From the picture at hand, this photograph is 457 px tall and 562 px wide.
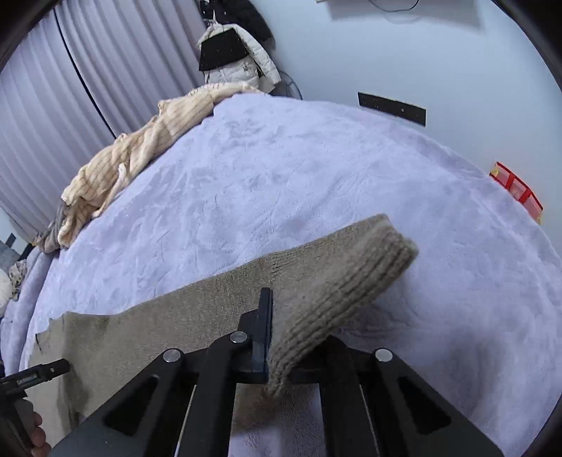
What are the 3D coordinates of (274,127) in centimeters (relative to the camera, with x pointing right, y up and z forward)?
(-0.1, 15.3, 26.6)

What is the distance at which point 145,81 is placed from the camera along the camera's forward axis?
1037mm

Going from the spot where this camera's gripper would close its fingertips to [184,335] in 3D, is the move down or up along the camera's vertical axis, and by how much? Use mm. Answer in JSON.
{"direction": "down", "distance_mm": 35}

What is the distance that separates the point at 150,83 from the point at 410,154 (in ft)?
5.710

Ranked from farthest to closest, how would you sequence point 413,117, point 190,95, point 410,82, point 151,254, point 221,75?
point 221,75
point 413,117
point 410,82
point 190,95
point 151,254

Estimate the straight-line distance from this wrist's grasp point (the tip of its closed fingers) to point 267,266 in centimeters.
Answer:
2.4

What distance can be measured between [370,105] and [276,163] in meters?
1.055

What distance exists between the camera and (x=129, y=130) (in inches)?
47.06

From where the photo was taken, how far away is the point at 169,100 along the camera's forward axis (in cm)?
62.4

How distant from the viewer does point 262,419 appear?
8.9 cm

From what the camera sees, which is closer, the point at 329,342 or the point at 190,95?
the point at 329,342

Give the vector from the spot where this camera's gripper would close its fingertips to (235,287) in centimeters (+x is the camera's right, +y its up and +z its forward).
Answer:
(-2.9, 0.4, 1.7)

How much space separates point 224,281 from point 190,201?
5.17 inches

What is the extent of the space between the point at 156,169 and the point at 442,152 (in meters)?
0.484

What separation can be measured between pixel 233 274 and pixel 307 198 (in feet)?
0.268

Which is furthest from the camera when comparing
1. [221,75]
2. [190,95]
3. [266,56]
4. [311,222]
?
[221,75]

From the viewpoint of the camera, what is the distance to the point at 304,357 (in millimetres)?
70

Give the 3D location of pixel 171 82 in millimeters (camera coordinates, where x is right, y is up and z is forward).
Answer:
(-772, 1171, 1146)

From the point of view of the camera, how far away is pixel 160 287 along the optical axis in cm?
18.2

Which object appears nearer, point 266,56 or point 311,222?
point 311,222

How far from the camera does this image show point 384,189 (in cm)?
14.3

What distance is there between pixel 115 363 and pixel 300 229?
216 mm

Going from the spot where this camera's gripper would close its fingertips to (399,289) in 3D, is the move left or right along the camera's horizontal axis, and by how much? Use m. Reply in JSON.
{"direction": "right", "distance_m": 0.067}

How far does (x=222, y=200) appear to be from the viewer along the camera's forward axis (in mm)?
212

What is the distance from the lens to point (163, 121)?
43.1 cm

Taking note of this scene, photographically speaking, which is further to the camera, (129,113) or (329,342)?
(129,113)

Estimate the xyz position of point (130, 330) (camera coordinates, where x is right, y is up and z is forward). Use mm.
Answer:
(-138, -86, 159)
